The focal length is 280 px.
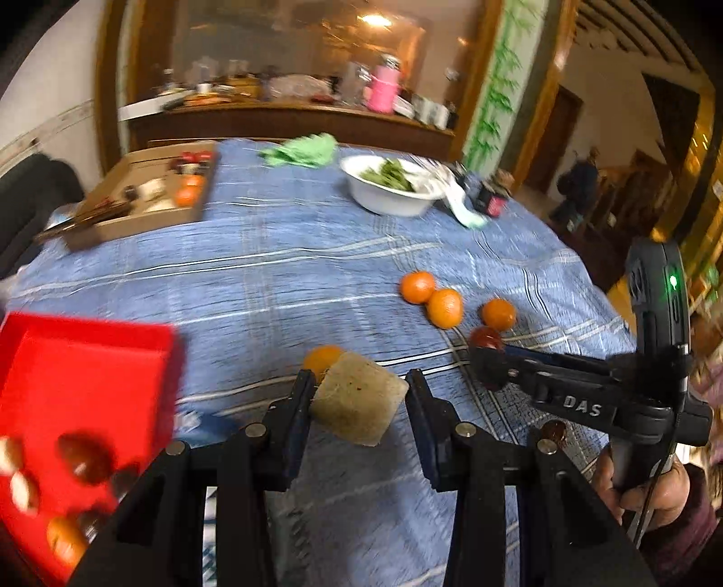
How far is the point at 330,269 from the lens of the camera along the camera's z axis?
0.829ft

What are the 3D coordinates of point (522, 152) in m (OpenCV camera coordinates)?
(0.546, -0.515, 0.721)

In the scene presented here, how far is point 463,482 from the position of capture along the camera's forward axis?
60 millimetres

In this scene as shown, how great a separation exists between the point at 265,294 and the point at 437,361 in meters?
0.152

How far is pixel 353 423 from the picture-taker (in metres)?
0.099

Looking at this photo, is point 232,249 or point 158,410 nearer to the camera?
point 158,410

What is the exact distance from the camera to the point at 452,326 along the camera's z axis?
0.762 ft

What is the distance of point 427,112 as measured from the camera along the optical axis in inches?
25.76

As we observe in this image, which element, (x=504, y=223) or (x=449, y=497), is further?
(x=504, y=223)

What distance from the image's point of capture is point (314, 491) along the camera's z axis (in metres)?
0.132

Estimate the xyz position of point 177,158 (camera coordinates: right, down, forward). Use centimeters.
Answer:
(-34.9, -27.8, 39.0)

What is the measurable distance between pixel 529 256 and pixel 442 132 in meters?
0.539

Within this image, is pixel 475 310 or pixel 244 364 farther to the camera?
pixel 475 310

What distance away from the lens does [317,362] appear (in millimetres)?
168

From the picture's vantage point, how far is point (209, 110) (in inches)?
23.82

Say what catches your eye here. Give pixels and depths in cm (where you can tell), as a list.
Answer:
- red tray [86, 389]
- green cloth [301, 151]: 45.6 cm
- small orange [322, 359]: 17.0 cm

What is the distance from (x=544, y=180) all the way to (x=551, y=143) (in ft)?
2.238

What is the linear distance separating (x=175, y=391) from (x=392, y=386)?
0.473ft
